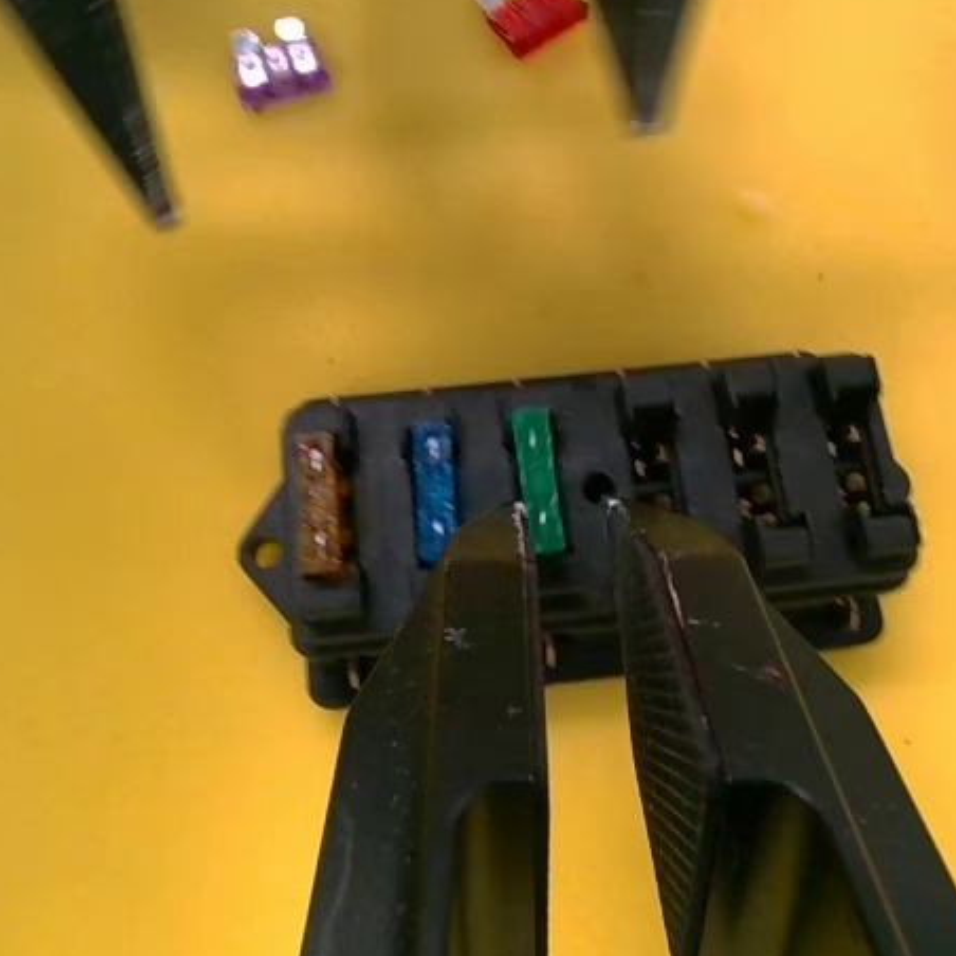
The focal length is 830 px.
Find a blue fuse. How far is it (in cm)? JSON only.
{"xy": [432, 491], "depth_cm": 12.1}
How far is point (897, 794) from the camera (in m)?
0.06
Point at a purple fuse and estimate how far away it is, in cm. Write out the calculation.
Location: (278, 64)
Opposite edges: (234, 75), (317, 50)
Size in the image = √((317 - 234)² + (75 - 50)²) = 87 px
True size ≈ 1.8 cm
Distance = focal length · true size / size in the image = 830 · 1.8 / 87 = 17.2 cm
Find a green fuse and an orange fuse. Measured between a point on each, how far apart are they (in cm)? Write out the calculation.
Green fuse: at (540, 479), depth ≈ 12.1 cm
Orange fuse: at (320, 506), depth ≈ 11.7 cm
Offset across the image ≈ 3.1 cm
Depth offset = 12.1 - 11.7 = 0.4 cm
Distance = √(offset across the image² + depth offset²) = √(3.1² + 0.4²) = 3.1 cm
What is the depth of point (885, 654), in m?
0.14
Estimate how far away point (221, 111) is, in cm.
17.3
